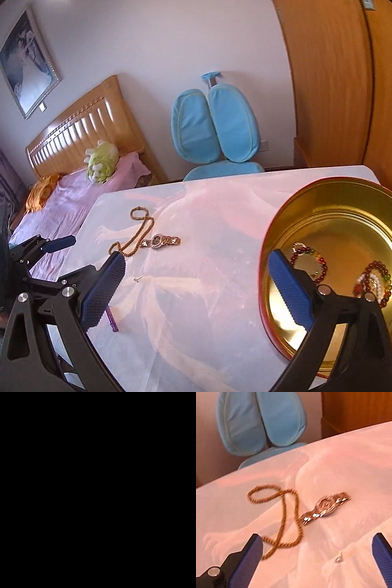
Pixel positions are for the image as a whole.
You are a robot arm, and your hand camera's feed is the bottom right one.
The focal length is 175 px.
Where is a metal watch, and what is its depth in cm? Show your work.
Location: (325, 508)
Opposite edges: (301, 523), (344, 492)
Size in pixels = √((344 − 301)² + (523 − 492)²) = 53 px
True size ≈ 8.5 cm
Depth = focal length × true size / size in pixels = 175 × 8.5 / 53 = 28.1 cm
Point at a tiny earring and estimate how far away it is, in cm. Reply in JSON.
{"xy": [339, 559], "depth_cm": 22.0}
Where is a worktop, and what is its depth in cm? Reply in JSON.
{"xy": [375, 464], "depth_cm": 33.5}
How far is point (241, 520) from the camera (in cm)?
26.9
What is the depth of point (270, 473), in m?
0.335
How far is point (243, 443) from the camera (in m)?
0.784
